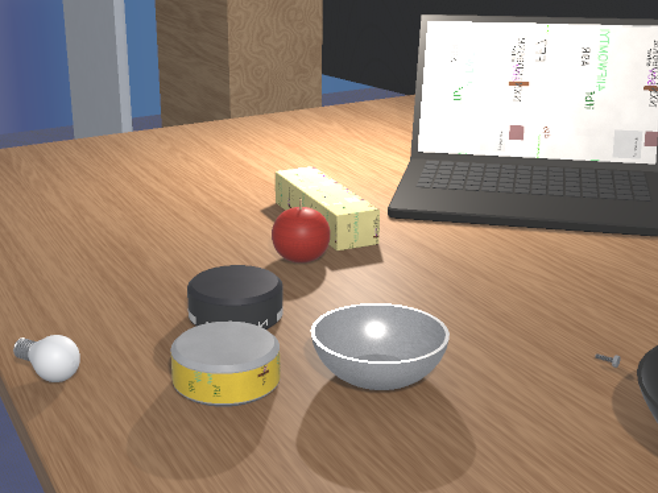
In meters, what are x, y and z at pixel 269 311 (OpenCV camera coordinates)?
(-0.051, 0.057, 0.899)

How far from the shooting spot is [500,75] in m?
1.34

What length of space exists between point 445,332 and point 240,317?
0.18m

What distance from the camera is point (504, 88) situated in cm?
134.1

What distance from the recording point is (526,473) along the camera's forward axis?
706mm

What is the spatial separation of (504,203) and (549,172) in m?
0.14

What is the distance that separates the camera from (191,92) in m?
2.76

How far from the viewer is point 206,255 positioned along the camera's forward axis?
3.518ft

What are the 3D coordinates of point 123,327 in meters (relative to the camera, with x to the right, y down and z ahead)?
(-0.182, 0.072, 0.909)

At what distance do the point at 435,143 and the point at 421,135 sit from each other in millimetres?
22

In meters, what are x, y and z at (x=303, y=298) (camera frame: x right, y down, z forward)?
(-0.023, 0.049, 0.971)

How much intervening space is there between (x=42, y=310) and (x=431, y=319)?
359mm

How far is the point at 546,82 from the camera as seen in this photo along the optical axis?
1331mm

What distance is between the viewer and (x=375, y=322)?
2.845 ft

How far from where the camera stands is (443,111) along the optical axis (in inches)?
53.32

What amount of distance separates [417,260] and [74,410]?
1.370ft

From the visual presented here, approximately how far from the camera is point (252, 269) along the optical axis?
37.18 inches
